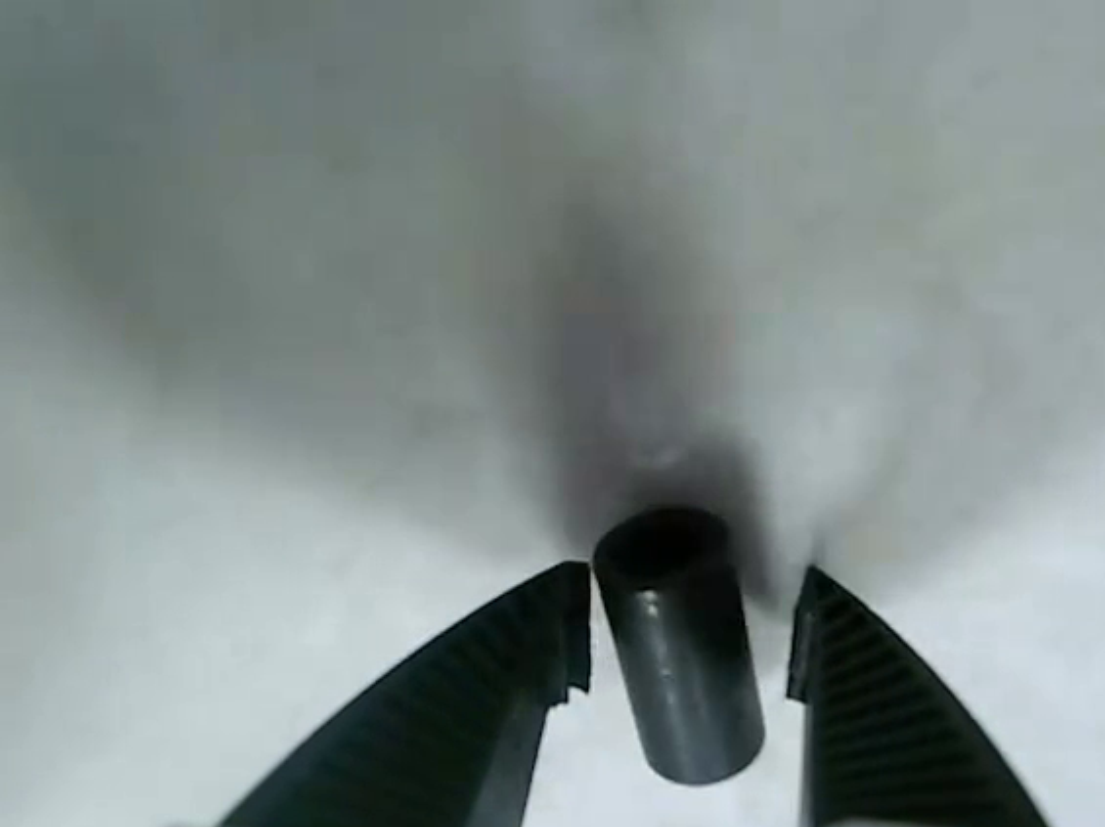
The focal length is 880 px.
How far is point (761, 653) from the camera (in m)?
0.126
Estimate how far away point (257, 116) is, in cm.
9.4
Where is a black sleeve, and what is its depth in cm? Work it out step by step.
Location: (679, 667)
Edge pixels: (620, 662), (747, 631)
Apparent size = sqrt((747 - 620)**2 + (662 - 631)**2) = 131 px
True size ~ 1.8 cm
Distance = focal length * true size / apparent size = 880 * 1.8 / 131 = 12.1 cm
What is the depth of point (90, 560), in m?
0.134
